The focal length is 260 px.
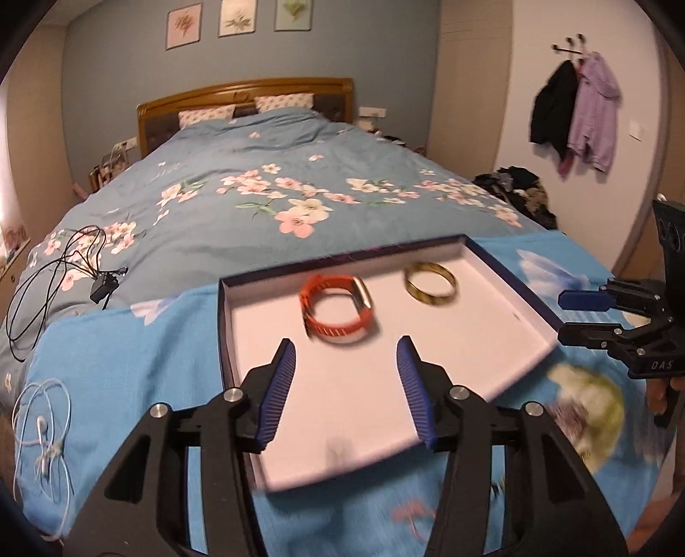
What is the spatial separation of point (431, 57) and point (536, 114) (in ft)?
4.395

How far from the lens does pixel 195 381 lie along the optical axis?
0.171m

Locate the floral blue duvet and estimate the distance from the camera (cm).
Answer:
[266,189], 59.1 cm

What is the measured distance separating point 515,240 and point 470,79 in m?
2.108

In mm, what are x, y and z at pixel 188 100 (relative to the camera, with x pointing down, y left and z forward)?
(-1344, 1200, 1409)

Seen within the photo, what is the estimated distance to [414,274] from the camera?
0.293 metres

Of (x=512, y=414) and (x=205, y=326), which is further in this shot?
(x=205, y=326)

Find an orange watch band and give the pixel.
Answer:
[336, 309]

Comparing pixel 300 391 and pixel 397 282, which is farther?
pixel 397 282

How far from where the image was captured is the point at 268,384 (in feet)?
0.272

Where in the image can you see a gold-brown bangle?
(430,284)

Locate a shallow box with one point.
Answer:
(274, 334)

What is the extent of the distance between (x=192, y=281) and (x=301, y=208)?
0.861ft

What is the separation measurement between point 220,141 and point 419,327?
1476 mm

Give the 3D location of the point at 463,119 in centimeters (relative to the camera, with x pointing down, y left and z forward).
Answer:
(-135.3, -101.3, 181.6)

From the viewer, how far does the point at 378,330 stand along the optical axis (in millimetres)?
229

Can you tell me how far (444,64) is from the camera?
173.8 cm

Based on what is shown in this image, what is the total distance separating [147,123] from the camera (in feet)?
4.498

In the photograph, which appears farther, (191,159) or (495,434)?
(191,159)

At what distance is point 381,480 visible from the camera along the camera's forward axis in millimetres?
129

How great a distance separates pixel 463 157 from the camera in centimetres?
197.1
